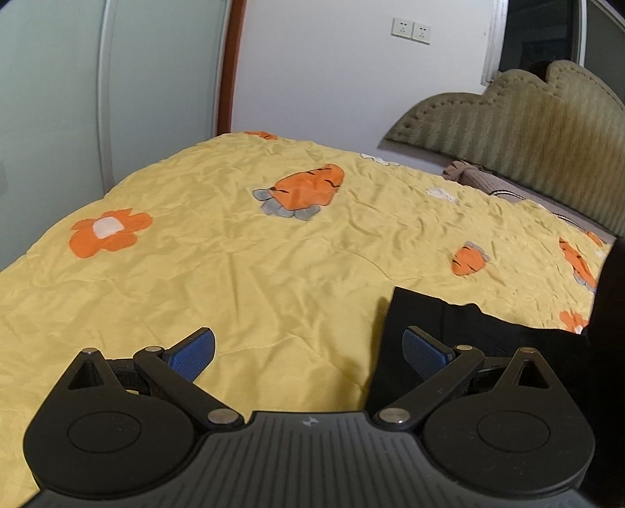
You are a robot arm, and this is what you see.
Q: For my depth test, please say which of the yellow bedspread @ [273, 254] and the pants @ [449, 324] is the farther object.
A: The yellow bedspread, I'd say.
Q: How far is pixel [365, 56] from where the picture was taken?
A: Depth: 105.8 cm.
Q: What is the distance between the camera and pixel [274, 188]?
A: About 40.3 cm from the camera.
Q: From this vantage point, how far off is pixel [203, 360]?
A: Estimated at 12.2 cm.
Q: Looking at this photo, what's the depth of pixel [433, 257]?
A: Estimated at 32.9 cm.
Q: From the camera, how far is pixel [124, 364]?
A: Roughly 8.4 cm.
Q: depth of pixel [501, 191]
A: Approximately 86.3 cm.
